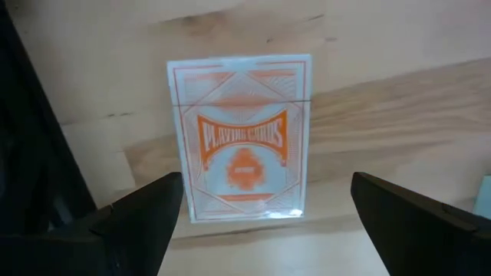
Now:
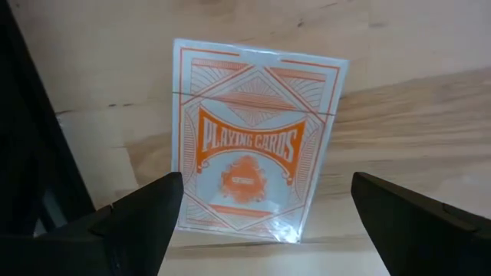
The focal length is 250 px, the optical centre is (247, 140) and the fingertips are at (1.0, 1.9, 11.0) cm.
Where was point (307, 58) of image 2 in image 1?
[277, 58]
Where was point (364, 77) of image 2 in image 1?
[325, 80]
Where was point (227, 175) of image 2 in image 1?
[230, 167]
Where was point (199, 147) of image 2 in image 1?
[203, 147]
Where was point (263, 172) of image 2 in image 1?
[260, 159]
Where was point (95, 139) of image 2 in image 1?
[95, 145]
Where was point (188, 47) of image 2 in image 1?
[179, 67]
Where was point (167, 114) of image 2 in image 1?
[167, 122]
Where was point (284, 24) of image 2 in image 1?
[256, 41]
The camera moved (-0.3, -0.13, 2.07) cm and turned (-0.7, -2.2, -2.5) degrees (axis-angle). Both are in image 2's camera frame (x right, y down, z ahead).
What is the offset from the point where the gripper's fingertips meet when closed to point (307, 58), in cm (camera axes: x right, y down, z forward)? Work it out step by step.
Same point in image 1: (277, 58)
Lens distortion: small
With the camera's turn undone = (277, 58) rotated by (0.7, 2.2, 2.5) degrees = (291, 56)
Disparity in x = 291 - 307 = -16 px
Pixels from centre = 291 - 247 = 44 px
Depth = (focal length × move right - pixels from centre × move ahead) / disparity = (250 × (-0.3) - 44 × 2.07) / (-16) = (-75 - 91.08) / (-16) = -166.08 / (-16) = 10.4 cm
Right of the camera = (x - centre x) × depth / focal length = (307 - 247) × 10.4 / 250 = 2.5 cm
Down from the camera = (y - centre y) × depth / focal length = (58 - 140) × 10.4 / 250 = -3.4 cm
From the fingertips = (right, down, depth) - fingertips = (2.5, -3.4, 10.4) - (1.0, 1.9, 11.0) = (1.5, -5.3, -0.6) cm
Would the fingertips close on that exact spot? no
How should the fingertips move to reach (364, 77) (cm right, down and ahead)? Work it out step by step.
Same point in image 1: (325, 80)
Lens distortion: small
With the camera's turn undone = (325, 80) rotated by (0.7, 2.2, 2.5) degrees = (339, 80)
Disparity in x = 339 - 364 = -25 px
Pixels from centre = 339 - 247 = 92 px
Depth = (focal length × move right - pixels from centre × move ahead) / disparity = (250 × (-0.3) - 92 × 2.07) / (-25) = (-75 - 190.44) / (-25) = -265.44 / (-25) = 10.6 cm
Right of the camera = (x - centre x) × depth / focal length = (364 - 247) × 10.6 / 250 = 5.0 cm
Down from the camera = (y - centre y) × depth / focal length = (77 - 140) × 10.6 / 250 = -2.7 cm
From the fingertips = (right, down, depth) - fingertips = (5.0, -2.7, 10.6) - (1.0, 1.9, 11.0) = (4.0, -4.6, -0.4) cm
Would the fingertips close on that exact spot? no
